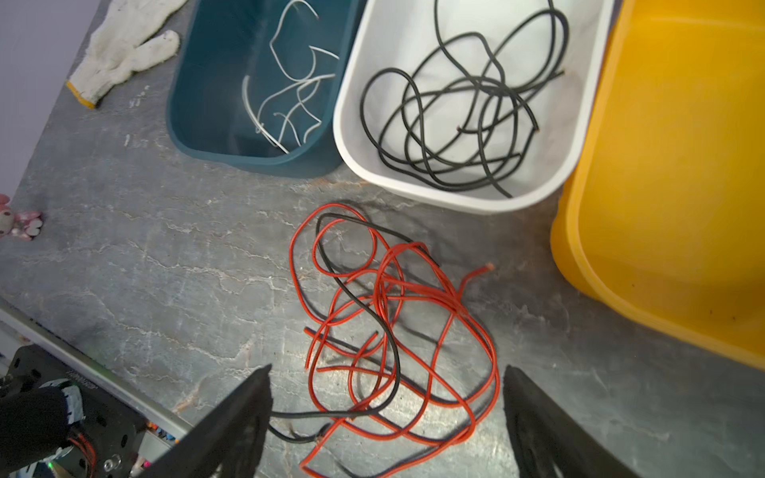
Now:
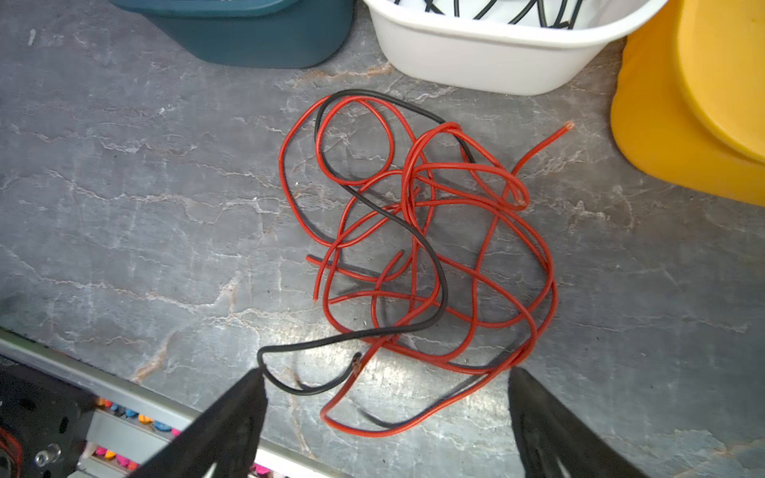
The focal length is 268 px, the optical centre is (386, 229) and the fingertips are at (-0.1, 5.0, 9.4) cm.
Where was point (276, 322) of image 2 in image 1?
[278, 379]
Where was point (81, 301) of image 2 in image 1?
[143, 344]
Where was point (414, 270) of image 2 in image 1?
[385, 349]
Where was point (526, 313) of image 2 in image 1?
[469, 400]
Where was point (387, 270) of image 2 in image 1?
[363, 348]
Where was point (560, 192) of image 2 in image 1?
[508, 296]
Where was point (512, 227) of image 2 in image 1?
[466, 322]
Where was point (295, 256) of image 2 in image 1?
[296, 327]
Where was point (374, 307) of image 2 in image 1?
[351, 380]
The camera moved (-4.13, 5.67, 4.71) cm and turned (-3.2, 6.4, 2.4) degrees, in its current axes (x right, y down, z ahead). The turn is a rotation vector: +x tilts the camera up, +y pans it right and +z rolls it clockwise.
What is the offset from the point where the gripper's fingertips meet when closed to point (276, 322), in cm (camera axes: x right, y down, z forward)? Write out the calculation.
Same point in image 1: (278, 379)
Lens distortion: small, but non-square pixels can throw off triangulation
Depth ≈ 19.1 cm
Right of the camera ≈ -7.9 cm
Down from the camera ≈ 6.2 cm
From the fingertips = (right, down, depth) − fingertips = (-7.9, 6.2, 19.1) − (-0.1, 5.0, 9.4) = (-7.8, 1.2, 9.7) cm
Would the fingertips close on that exact spot? no
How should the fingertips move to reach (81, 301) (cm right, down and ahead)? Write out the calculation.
Same point in image 1: (143, 344)
Lens distortion: small, but non-square pixels can throw off triangulation
Depth ≈ 21.1 cm
Right of the camera ≈ -24.1 cm
Down from the camera ≈ 5.3 cm
From the fingertips = (right, down, depth) − fingertips = (-24.1, 5.3, 21.1) − (-0.1, 5.0, 9.4) = (-24.0, 0.3, 11.7) cm
Would the fingertips close on that exact spot? no
